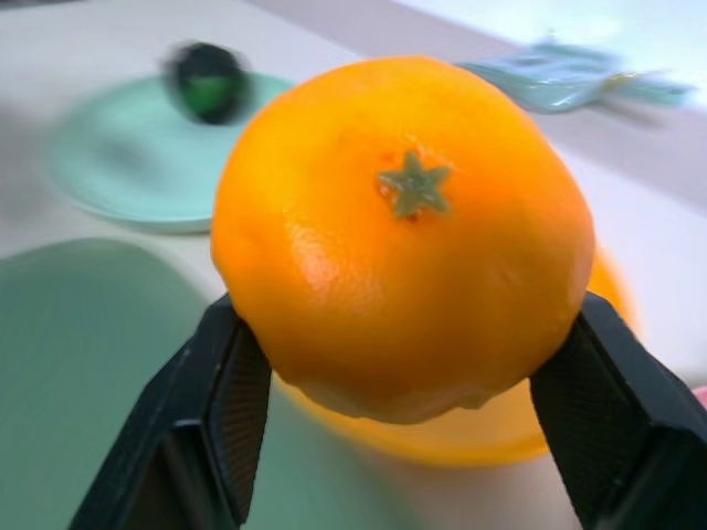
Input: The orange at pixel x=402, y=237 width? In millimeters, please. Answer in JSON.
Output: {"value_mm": 57}
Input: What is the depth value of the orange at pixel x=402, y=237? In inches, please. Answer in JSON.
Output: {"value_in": 2.4}
